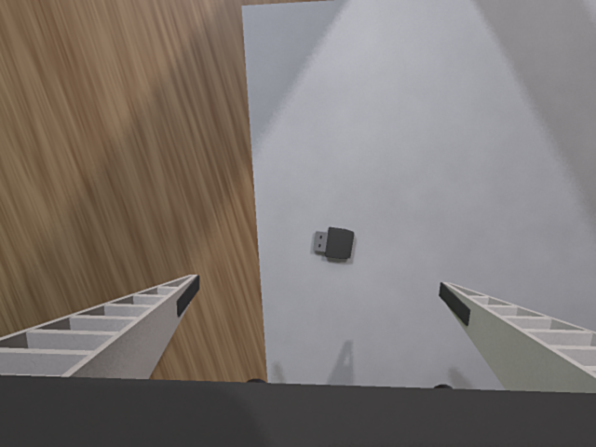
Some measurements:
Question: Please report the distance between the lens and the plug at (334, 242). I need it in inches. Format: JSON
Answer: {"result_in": 9.7}

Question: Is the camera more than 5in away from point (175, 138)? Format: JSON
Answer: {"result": true}

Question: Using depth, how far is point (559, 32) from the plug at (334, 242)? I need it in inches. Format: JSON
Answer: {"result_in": 7.8}

